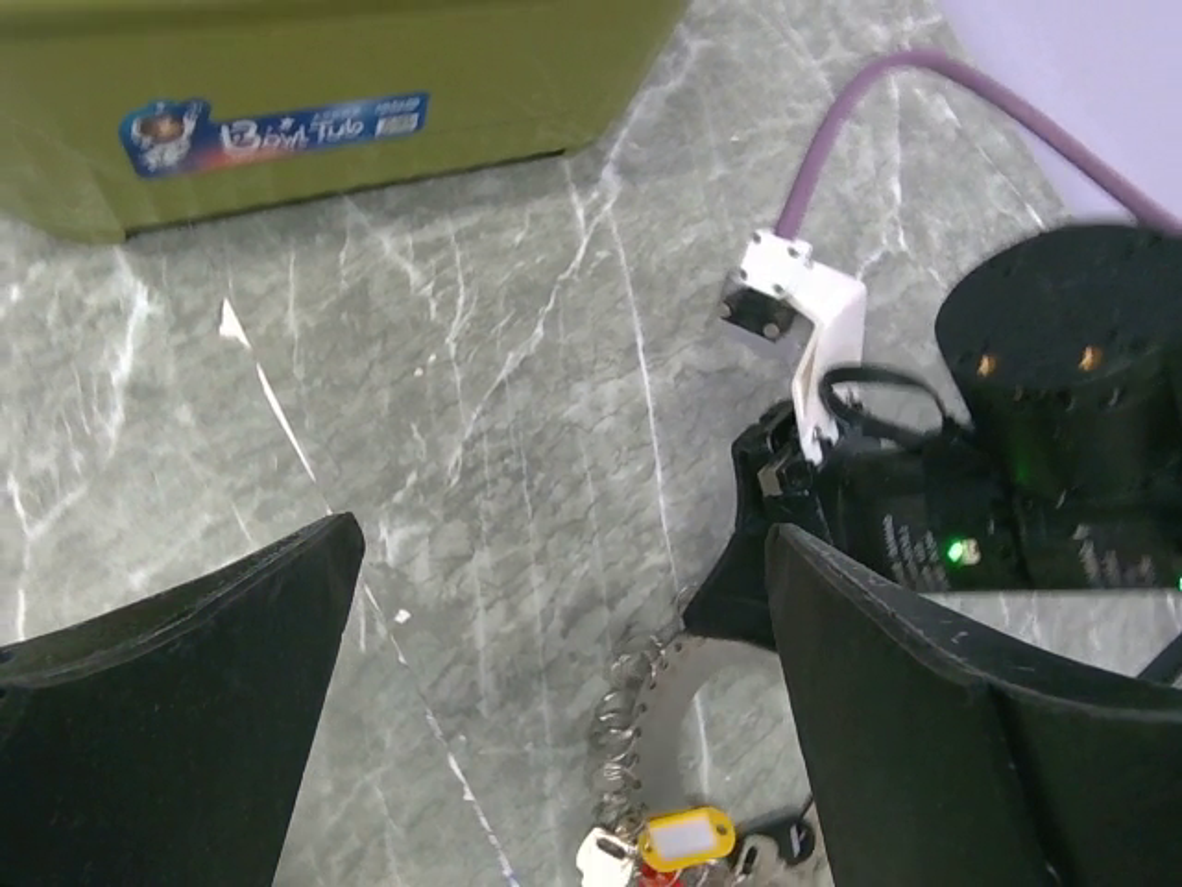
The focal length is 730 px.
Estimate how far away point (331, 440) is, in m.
0.346
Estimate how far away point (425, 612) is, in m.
0.337
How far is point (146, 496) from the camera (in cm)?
31.5
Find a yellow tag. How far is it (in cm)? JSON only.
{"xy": [682, 834], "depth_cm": 32.9}
